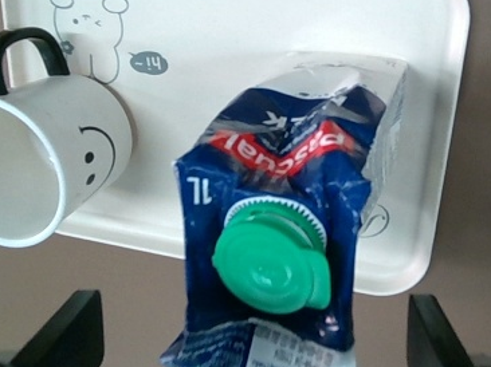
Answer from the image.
To line the hand up with the tray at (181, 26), how far left or right, and how far up or down?
A: 0.06 metres left, 0.10 metres down
B: 0.06 metres right, 0.10 metres up
C: 0.06 metres right, 0.10 metres down
D: 0.06 metres left, 0.10 metres up

D

Compute the distance between the fingertips and the cup at (18, 156).
A: 0.11 metres
B: 0.37 metres
C: 0.17 metres
D: 0.25 metres

D

The tray: still ahead of the fingertips after they advance 0.11 metres in the direction they face?
A: No
B: Yes

B

